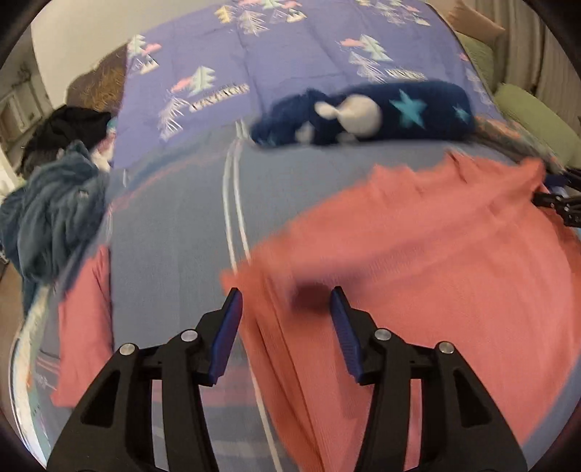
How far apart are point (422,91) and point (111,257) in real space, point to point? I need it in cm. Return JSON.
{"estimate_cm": 56.8}
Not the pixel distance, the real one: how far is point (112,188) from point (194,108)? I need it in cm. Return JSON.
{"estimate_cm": 30.4}
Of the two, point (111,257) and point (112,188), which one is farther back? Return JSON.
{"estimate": "point (112,188)"}
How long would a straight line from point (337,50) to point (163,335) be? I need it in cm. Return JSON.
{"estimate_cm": 81.1}
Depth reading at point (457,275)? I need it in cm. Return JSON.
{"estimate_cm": 12.5}
